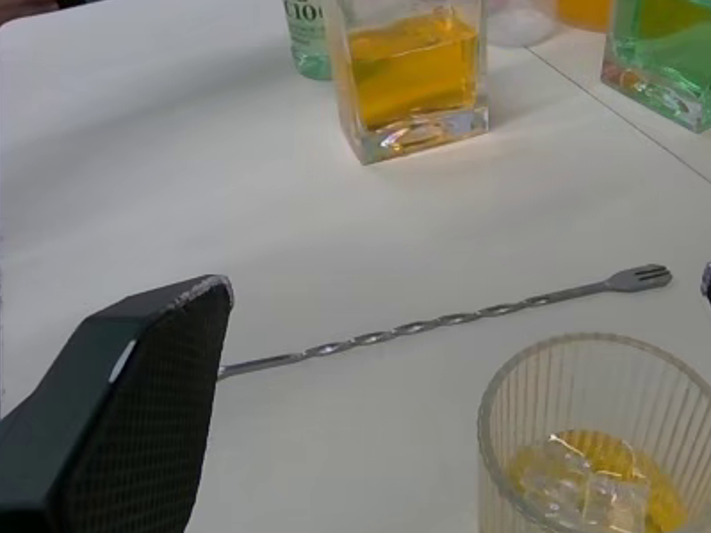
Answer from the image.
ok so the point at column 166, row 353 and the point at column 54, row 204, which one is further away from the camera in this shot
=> The point at column 54, row 204.
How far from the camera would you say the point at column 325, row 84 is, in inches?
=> 20.7 in.
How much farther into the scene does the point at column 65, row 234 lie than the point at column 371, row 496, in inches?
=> 5.6 in.
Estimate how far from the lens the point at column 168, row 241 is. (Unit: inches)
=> 16.0 in.
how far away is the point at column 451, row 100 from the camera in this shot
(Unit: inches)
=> 17.1 in.
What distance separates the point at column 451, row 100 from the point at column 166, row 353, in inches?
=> 15.1 in.
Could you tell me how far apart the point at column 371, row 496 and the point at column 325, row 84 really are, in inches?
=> 13.3 in.
